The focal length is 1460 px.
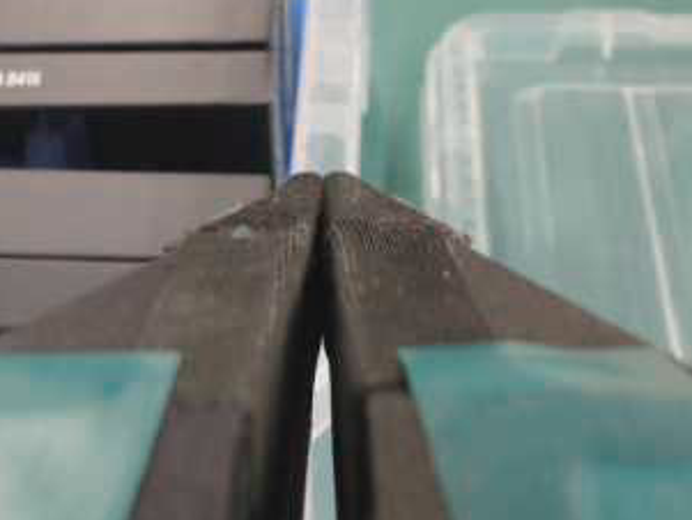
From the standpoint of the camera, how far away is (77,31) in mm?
389

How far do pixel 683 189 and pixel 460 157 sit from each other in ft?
0.26

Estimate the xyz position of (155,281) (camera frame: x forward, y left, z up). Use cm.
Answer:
(10.8, 1.4, -0.2)

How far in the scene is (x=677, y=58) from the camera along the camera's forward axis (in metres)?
0.56

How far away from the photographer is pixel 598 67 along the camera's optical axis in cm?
55.8

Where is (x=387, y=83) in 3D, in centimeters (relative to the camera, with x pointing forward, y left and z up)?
(55.8, -1.6, 6.7)

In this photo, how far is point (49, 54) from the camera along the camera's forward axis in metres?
0.38

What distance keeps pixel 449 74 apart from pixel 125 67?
0.19m

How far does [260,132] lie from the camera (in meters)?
0.38

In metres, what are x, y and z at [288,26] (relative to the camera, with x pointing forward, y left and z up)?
(0.425, 0.017, 0.068)

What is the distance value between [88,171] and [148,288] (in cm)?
27.8

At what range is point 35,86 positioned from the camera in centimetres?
37.2

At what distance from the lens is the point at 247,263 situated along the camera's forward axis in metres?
0.11

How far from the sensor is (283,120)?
40.1 centimetres

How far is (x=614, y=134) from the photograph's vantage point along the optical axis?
0.54 m

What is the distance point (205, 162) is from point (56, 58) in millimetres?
48
